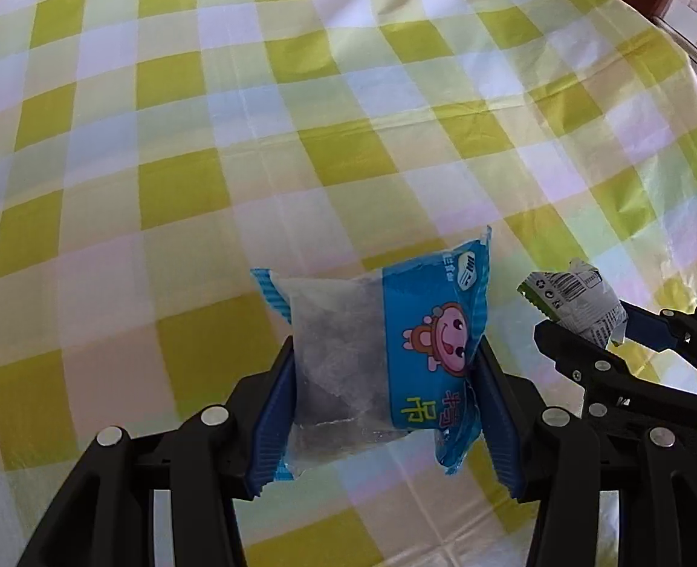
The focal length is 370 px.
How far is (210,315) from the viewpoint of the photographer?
173mm

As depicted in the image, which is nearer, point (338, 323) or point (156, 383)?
point (338, 323)

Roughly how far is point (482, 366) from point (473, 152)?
21.8 cm

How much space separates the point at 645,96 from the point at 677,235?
0.448ft

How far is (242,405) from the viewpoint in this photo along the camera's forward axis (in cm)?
8.5

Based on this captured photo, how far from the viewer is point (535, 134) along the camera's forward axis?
0.282 metres

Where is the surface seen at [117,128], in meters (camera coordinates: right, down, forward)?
(-0.170, -0.105, 0.214)

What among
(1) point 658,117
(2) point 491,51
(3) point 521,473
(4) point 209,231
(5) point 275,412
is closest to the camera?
(3) point 521,473

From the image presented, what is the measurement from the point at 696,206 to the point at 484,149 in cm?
22.0

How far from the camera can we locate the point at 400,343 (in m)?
0.099

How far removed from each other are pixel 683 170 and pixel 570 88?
0.454 ft

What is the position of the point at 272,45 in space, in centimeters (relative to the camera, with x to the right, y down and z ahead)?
(-7.1, -20.2, 26.9)

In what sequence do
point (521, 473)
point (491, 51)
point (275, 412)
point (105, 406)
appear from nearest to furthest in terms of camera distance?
1. point (521, 473)
2. point (275, 412)
3. point (105, 406)
4. point (491, 51)

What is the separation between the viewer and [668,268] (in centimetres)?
24.8

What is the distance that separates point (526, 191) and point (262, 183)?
0.195 m

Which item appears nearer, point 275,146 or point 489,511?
point 489,511

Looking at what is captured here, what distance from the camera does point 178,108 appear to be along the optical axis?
0.231m

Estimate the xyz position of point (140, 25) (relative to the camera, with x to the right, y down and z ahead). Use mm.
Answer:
(-192, -218, 231)

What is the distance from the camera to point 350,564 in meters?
0.129

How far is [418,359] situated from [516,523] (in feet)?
0.422

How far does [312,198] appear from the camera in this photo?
22.0cm

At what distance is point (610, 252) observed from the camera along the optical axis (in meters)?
0.248

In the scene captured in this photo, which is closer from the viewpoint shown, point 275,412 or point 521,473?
point 521,473
